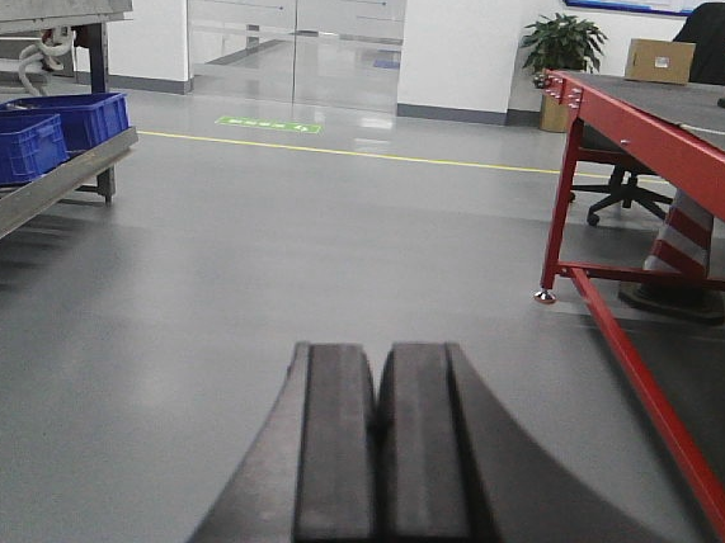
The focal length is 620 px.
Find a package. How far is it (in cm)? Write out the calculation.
Pixel: (654, 60)
Opposite edges: (627, 58), (689, 64)
Apparent size = sqrt((689 - 627)^2 + (64 - 58)^2) = 62 px
True size ≈ 23.0 cm
Depth = focal length * true size / apparent size = 620 * 23.0 / 62 = 230.0 cm
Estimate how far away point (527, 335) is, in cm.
203.7
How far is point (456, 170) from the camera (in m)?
3.872
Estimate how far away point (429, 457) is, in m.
0.088
